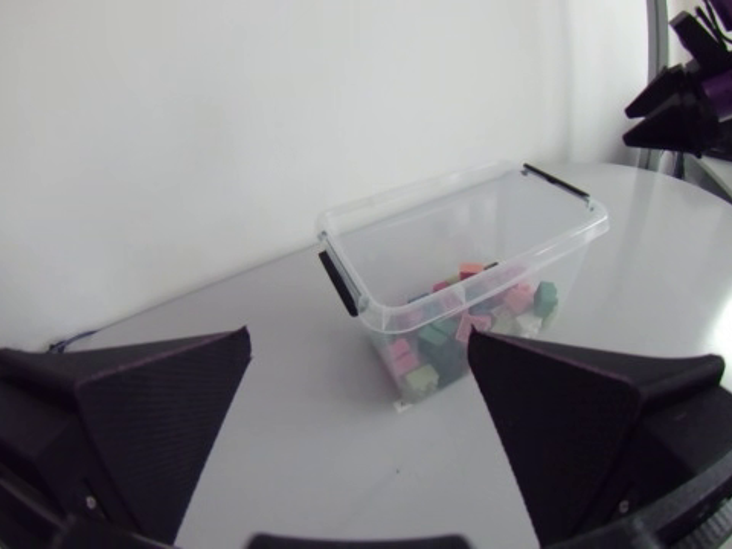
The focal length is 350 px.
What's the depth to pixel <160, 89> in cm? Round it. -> 40
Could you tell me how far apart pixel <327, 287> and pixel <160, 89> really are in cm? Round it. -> 42
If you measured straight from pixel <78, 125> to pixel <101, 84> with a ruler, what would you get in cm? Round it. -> 8
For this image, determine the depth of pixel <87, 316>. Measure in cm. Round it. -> 52
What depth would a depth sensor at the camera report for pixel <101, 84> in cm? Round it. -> 35
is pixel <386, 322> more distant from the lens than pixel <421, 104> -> no
